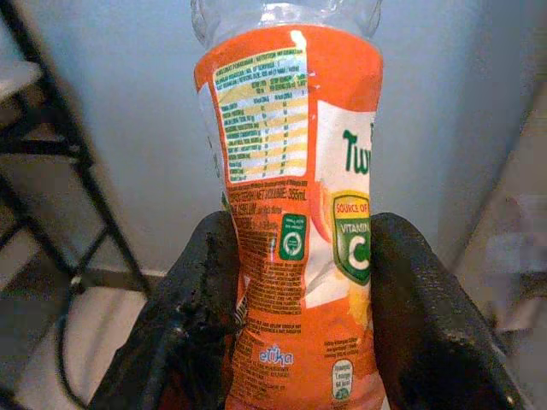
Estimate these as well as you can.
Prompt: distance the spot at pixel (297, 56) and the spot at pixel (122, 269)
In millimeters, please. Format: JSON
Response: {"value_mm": 919}

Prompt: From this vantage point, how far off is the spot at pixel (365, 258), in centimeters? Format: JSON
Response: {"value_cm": 8}

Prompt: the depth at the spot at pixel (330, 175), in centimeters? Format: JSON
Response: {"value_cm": 7}

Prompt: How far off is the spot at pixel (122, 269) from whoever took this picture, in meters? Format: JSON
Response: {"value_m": 0.88}

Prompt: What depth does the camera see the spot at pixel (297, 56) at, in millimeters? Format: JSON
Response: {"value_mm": 69}

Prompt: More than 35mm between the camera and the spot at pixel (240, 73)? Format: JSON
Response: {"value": true}

